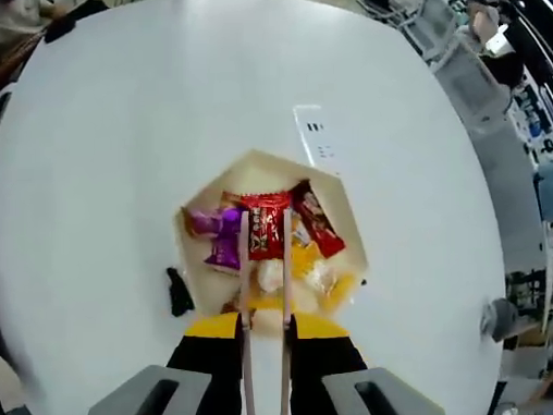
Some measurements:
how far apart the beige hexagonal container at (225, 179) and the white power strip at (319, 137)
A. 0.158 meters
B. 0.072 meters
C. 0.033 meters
A
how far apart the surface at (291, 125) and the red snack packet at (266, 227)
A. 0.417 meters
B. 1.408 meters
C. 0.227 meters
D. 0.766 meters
C
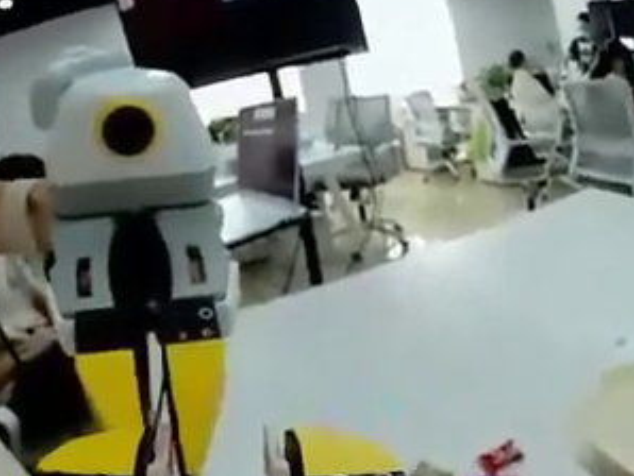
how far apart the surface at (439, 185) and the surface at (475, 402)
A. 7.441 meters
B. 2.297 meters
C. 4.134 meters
C
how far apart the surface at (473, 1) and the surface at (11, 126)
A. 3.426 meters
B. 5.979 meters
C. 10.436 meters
B
